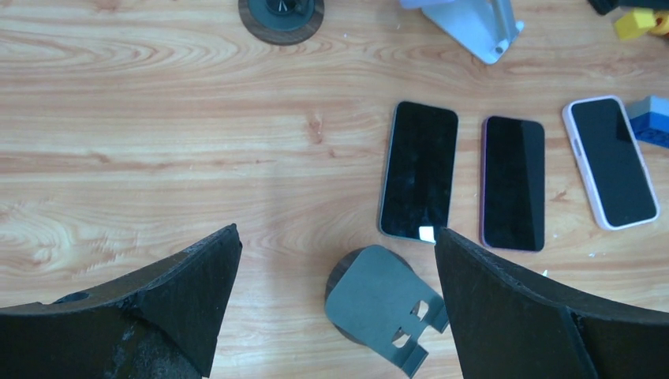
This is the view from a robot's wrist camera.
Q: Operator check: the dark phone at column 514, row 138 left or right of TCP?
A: Right.
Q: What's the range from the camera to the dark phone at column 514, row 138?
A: 37.5 cm.
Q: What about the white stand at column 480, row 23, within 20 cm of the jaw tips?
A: No.
